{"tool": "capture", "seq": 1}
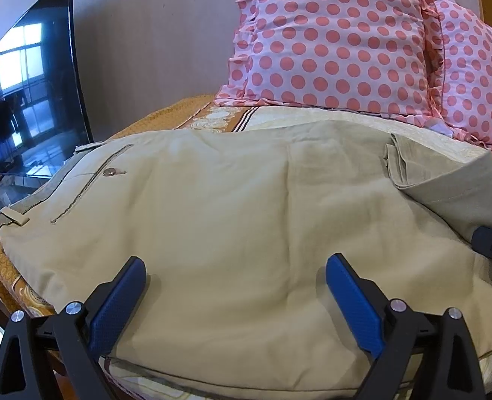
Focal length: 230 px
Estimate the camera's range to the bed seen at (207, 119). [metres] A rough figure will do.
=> Its depth is about 0.37 meters.
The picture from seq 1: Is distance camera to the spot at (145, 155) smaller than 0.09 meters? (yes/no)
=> no
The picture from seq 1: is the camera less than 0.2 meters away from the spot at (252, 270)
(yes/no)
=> yes
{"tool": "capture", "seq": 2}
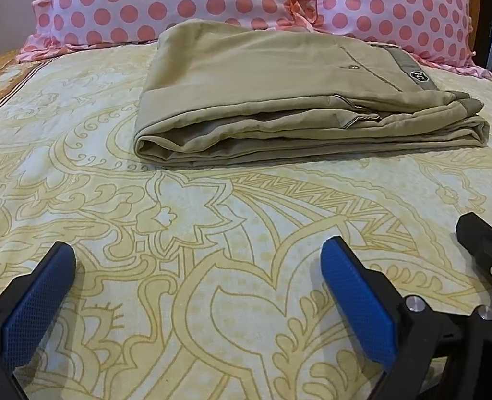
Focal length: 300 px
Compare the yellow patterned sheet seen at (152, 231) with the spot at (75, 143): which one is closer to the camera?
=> The yellow patterned sheet seen at (152, 231) is closer.
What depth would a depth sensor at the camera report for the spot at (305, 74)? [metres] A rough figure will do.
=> Somewhere near 0.23 meters.
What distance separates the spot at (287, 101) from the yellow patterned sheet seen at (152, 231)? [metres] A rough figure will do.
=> I'd say 0.10 meters.
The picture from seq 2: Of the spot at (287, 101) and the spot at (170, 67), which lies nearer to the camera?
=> That's the spot at (287, 101).
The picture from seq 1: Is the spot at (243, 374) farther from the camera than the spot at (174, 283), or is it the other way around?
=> The farther one is the spot at (174, 283).
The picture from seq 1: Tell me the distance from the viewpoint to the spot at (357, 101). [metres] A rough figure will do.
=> 0.38 meters.
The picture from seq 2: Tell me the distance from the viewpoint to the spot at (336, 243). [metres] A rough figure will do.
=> It's roughly 0.11 meters from the lens.
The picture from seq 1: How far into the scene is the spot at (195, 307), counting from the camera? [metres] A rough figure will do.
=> 0.09 meters from the camera.
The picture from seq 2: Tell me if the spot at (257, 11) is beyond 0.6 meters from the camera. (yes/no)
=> no
